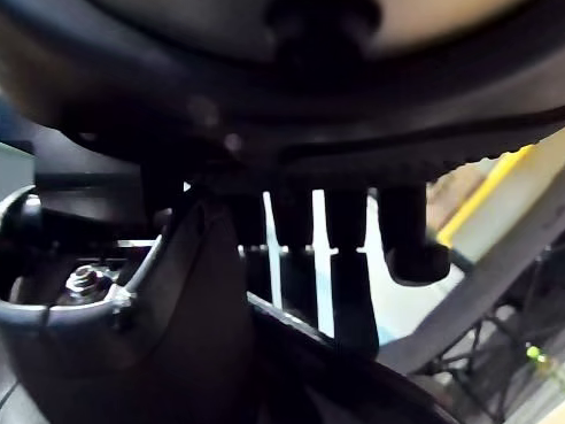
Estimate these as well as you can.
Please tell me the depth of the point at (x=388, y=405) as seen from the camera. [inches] It's about 3 inches away.
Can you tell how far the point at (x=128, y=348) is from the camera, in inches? 2 inches or so.
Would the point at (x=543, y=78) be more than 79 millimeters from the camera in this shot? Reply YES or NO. NO
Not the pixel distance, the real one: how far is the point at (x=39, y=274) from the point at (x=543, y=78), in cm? I'd say 9 centimeters.
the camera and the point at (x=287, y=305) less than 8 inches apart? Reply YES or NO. YES
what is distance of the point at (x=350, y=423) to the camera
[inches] Looks like 3 inches.
